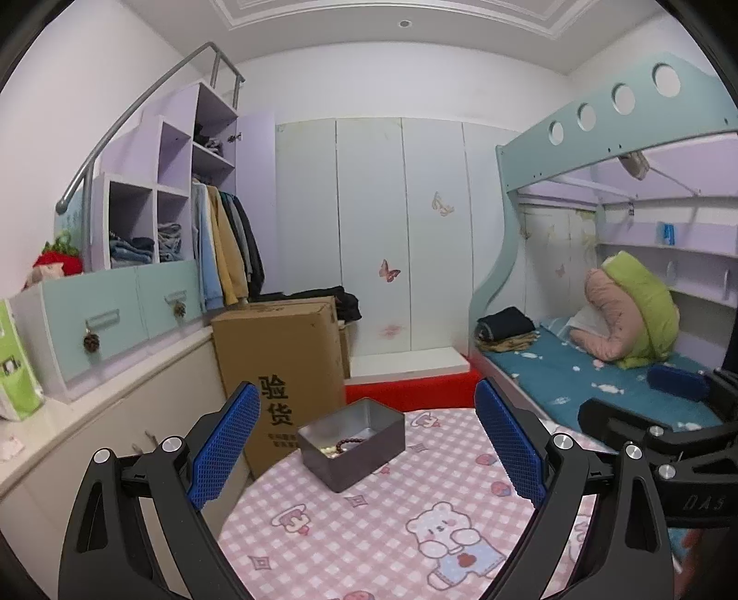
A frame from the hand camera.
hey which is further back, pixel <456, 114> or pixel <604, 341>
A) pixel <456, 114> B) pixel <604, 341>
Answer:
A)
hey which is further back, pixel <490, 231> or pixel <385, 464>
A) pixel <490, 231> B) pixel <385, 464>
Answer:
A)
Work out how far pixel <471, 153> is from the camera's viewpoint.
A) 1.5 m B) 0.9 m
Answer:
A)
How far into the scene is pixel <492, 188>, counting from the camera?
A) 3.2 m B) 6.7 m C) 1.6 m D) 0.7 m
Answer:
C)
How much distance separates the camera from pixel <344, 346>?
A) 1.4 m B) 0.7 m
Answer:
A)
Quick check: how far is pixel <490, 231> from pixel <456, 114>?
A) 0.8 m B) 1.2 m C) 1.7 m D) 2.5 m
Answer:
A)
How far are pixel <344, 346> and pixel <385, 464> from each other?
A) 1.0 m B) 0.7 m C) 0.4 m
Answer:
A)
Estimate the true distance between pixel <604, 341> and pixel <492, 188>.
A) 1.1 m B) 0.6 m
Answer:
A)
